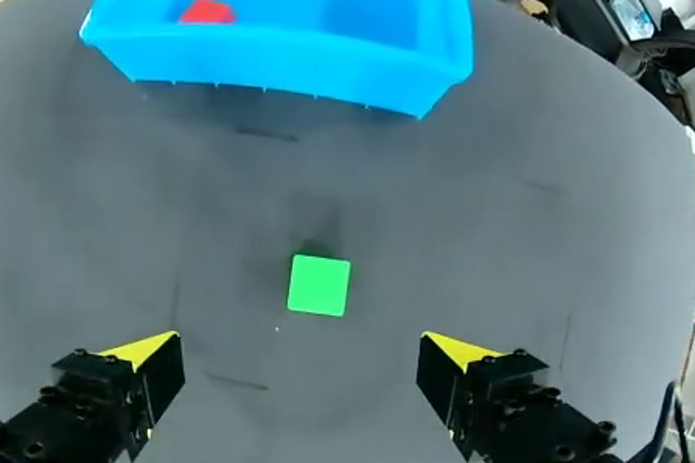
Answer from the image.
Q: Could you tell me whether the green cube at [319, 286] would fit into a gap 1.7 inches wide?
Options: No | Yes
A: Yes
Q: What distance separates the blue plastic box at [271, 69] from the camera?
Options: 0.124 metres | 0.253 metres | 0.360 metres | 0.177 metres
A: 0.177 metres
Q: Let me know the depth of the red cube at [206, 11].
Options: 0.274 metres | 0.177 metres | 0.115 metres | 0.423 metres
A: 0.177 metres
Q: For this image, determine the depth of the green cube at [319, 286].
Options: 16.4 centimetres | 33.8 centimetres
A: 16.4 centimetres
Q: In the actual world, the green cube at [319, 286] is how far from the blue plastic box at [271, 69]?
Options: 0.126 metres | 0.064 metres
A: 0.126 metres
